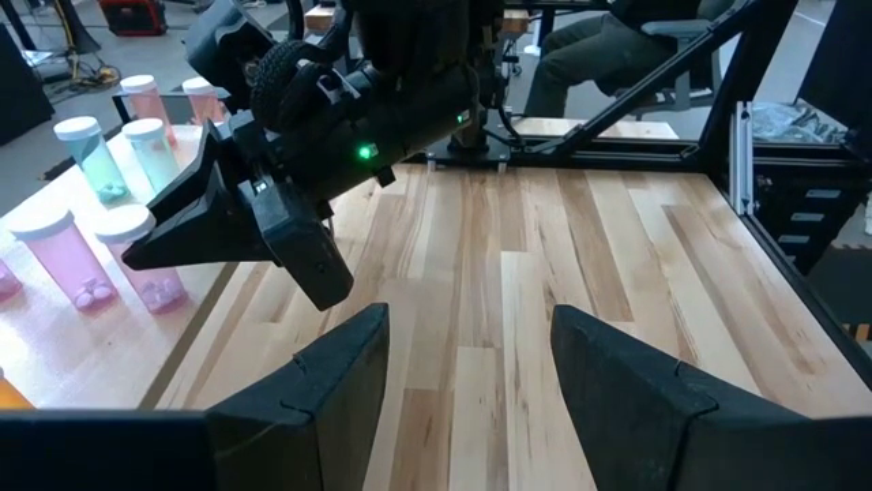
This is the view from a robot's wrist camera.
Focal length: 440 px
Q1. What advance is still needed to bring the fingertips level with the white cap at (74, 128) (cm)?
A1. Approximately 23.5 cm.

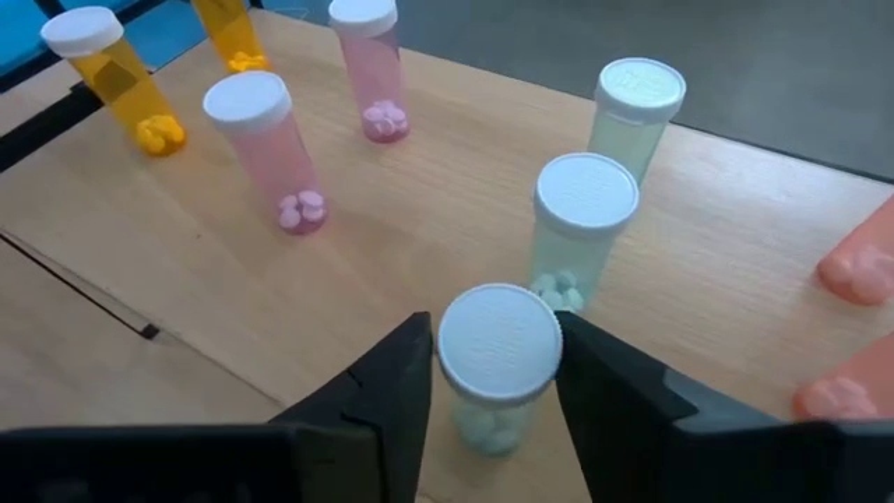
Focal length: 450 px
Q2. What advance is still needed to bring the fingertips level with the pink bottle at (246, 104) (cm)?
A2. Approximately 5.4 cm.

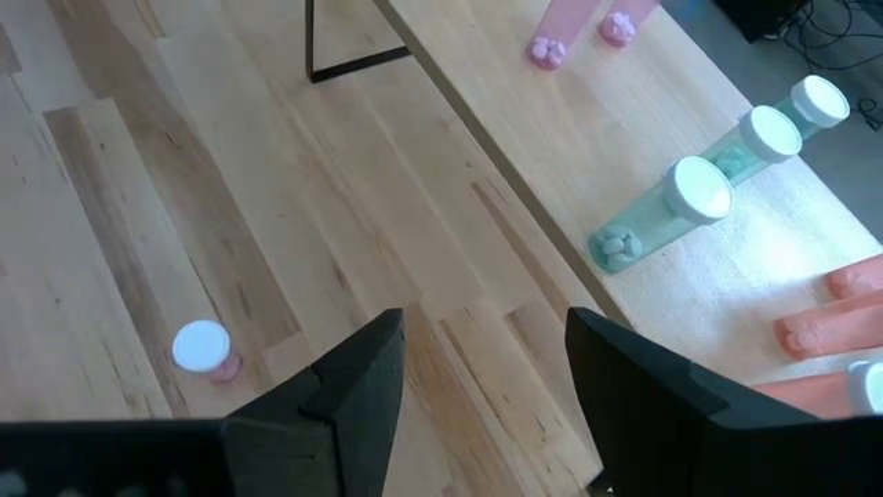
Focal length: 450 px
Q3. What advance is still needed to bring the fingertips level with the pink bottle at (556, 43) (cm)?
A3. Approximately 19.5 cm.

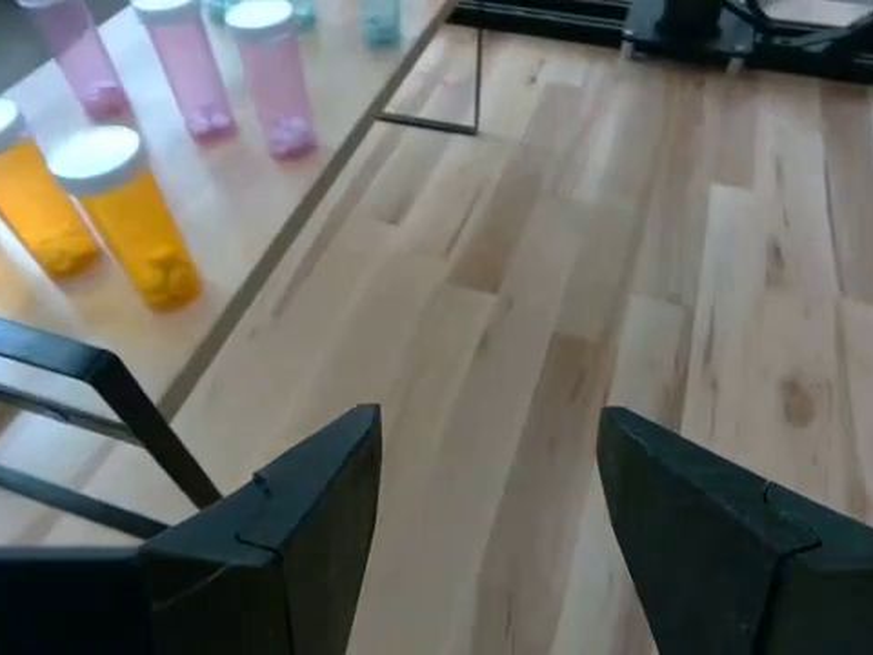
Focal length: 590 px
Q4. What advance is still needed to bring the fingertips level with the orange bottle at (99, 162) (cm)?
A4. Approximately 7.9 cm.

